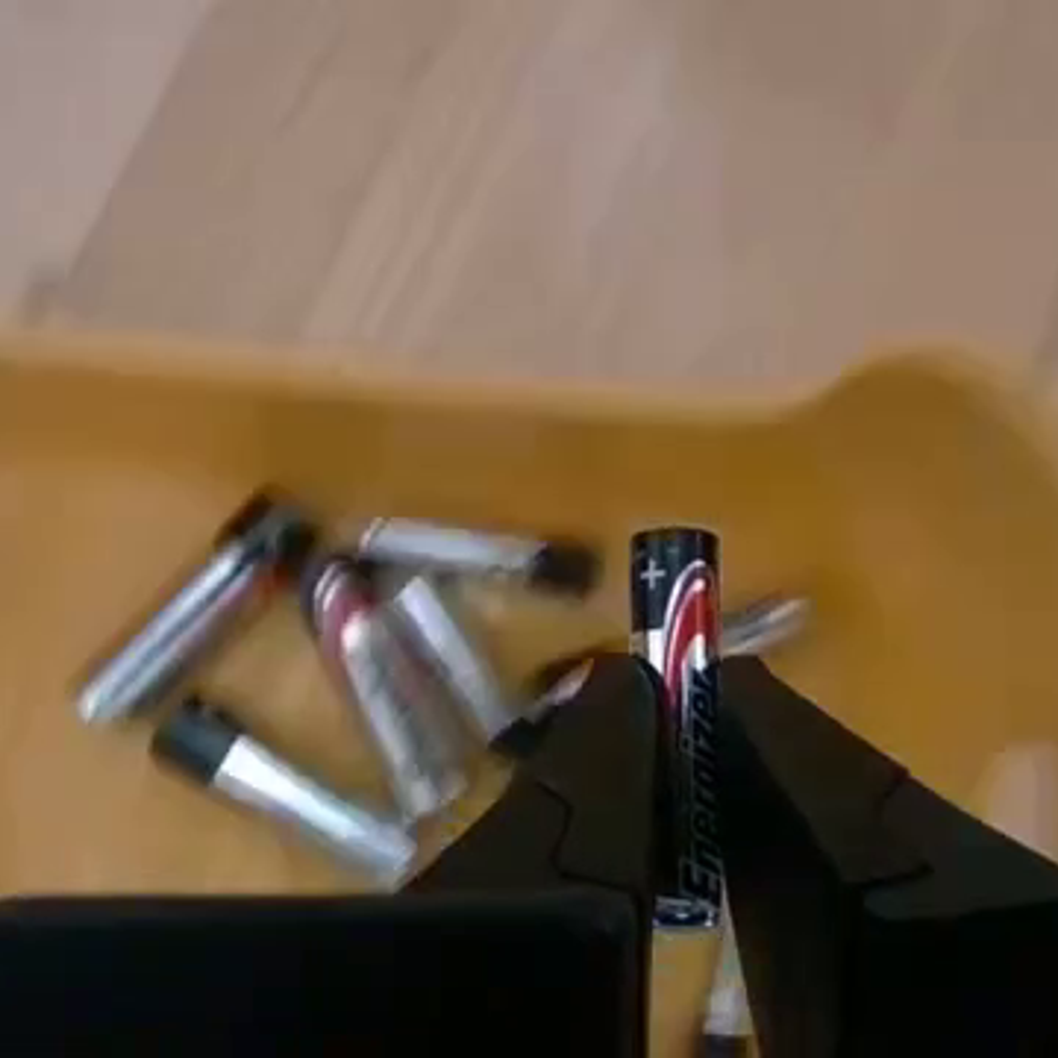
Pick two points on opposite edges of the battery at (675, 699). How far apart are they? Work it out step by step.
True span ≈ 4.0 cm
Edge pixels: (674, 527), (677, 927)
Apparent span = √((677 − 674)² + (927 − 527)²) = 400 px
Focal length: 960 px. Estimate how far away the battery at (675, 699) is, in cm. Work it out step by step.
Distance from the camera = focal length × true span / apparent span = 960 × 4.0 / 400 = 9.6 cm
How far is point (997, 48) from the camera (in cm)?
20.0
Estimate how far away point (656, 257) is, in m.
0.192
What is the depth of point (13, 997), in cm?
3.4
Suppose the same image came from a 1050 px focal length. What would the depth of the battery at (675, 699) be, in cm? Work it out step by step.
Distance from the camera = focal length × true span / apparent span = 1050 × 4.0 / 400 = 10.5 cm
